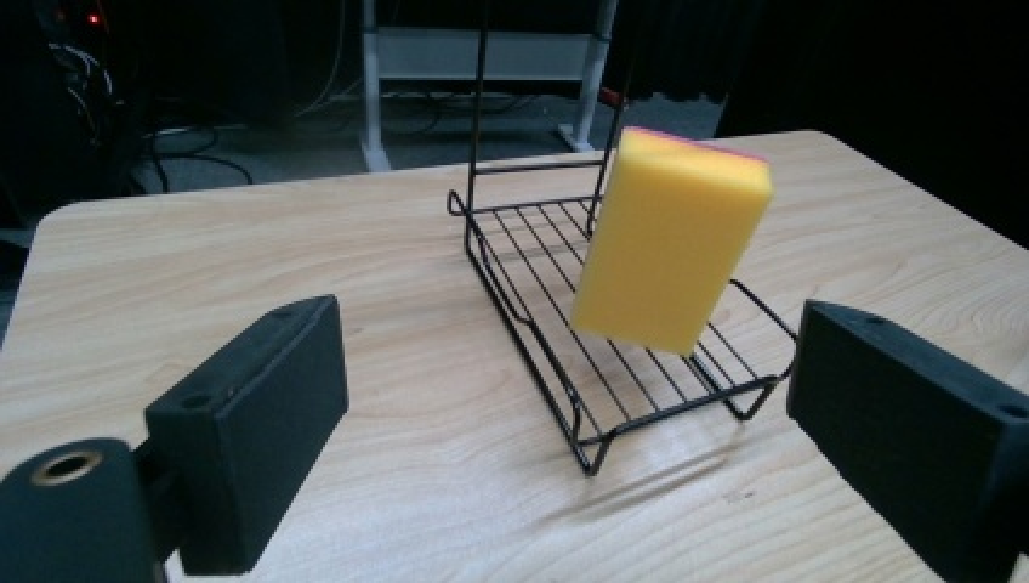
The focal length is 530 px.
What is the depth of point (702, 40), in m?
2.452
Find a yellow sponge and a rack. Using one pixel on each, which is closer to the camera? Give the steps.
Yellow sponge: pixel (688, 195), depth ≈ 23.0 cm
Rack: pixel (615, 385), depth ≈ 31.8 cm
Compare the depths: 23.0 < 31.8
Closer: yellow sponge
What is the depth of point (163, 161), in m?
1.535
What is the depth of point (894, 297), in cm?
42.4
